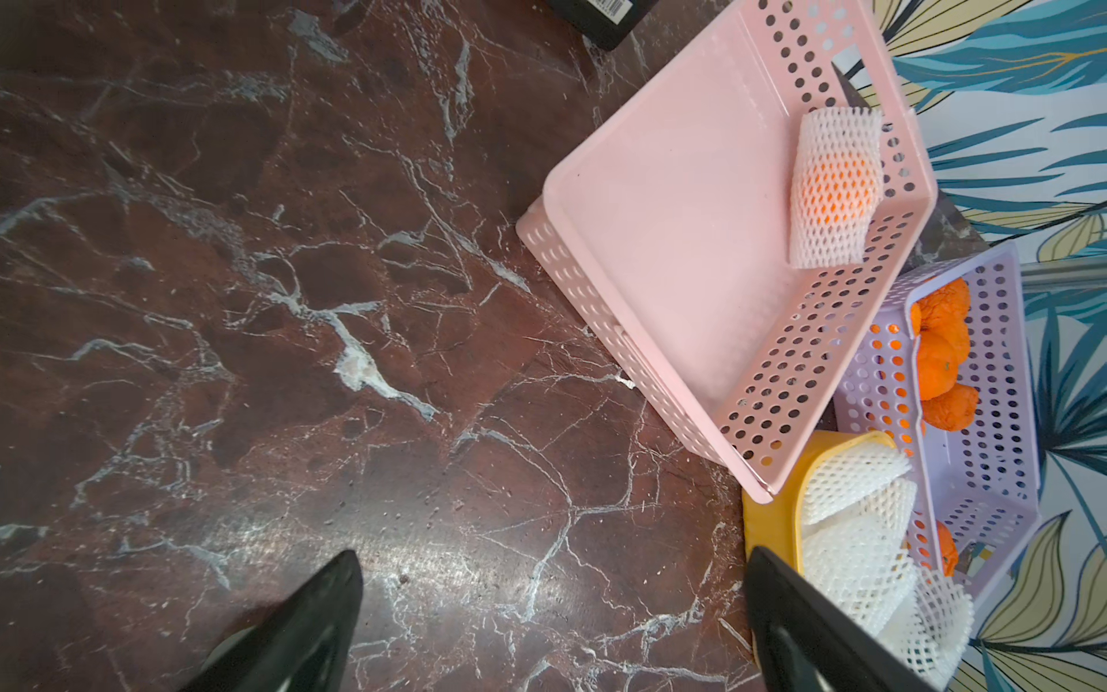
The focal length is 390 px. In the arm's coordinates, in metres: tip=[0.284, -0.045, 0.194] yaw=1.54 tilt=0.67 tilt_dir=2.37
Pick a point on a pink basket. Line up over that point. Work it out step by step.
Pink basket: pixel (655, 224)
Spot straight below the gripper: (425, 429)
Error right in the picture ~ 0.185 m
Error up in the picture ~ 0.147 m
Picture right, in the arm's axes = (cos(yaw), sin(yaw)) = (cos(1.54), sin(1.54)) = (0.031, 1.000)
Picture up, in the arm's axes = (-sin(yaw), cos(yaw)) = (-1.000, 0.031)
Move = error right * picture right + error up * picture up = 0.185 * (0.031, 1.000) + 0.147 * (-1.000, 0.031) = (-0.141, 0.190) m
Target = tip + move = (0.284, -0.045) + (-0.141, 0.190) = (0.143, 0.145) m
Distance to move = sqrt((-0.141)**2 + 0.190**2) = 0.237 m
Already lined up (within 0.02 m)? 0.237 >= 0.02, so no
